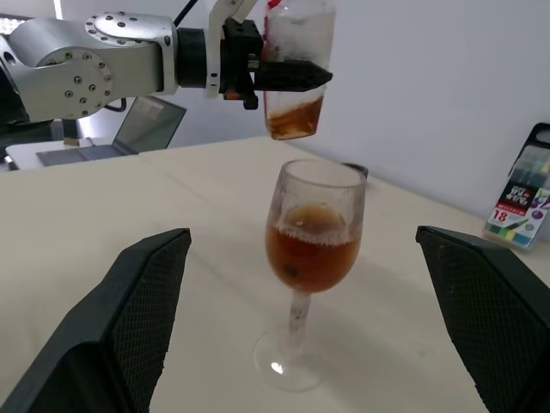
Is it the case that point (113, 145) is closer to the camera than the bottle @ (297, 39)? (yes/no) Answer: no
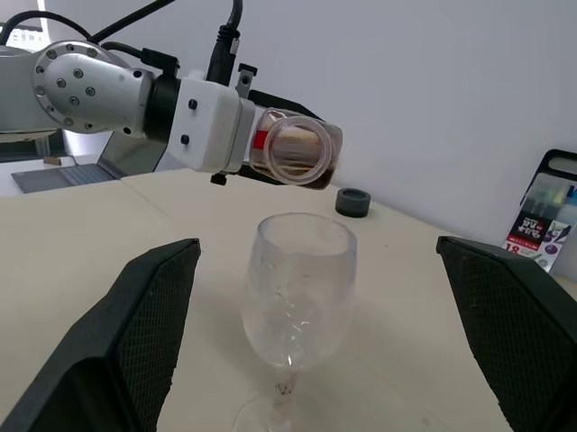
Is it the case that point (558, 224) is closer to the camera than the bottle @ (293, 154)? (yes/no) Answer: no
